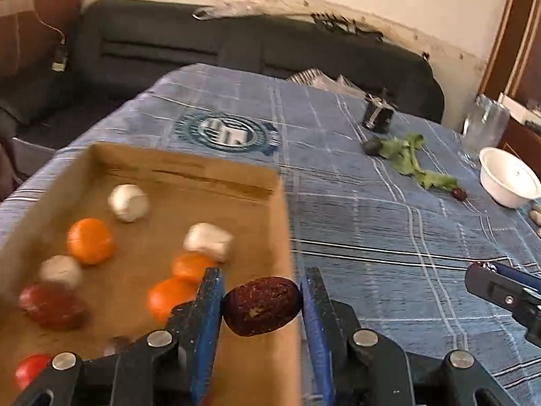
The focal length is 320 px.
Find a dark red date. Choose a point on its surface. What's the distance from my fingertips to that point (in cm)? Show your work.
Where the fingertips would meet: at (262, 276), depth ≈ 13.1 cm
Dark red date: at (261, 304), depth ≈ 10.9 cm
Ahead = object depth − fingertip depth = 10.9 − 13.1 = -2.2 cm
Right of the fingertips ≈ 0.0 cm
Down from the fingertips ≈ 0.5 cm
Straight-line distance = √(ahead² + right² + down²) = √((-2.2)² + 0.0² + 0.5²) = 2.3 cm
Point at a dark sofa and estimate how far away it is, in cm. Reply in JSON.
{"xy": [254, 59], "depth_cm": 130.0}
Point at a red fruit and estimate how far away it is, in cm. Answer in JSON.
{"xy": [31, 368], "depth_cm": 12.3}
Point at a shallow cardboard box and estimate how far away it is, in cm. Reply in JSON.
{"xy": [159, 175], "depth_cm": 32.3}
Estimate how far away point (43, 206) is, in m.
0.225
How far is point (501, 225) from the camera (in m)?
0.392
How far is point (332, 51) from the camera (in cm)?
129.5
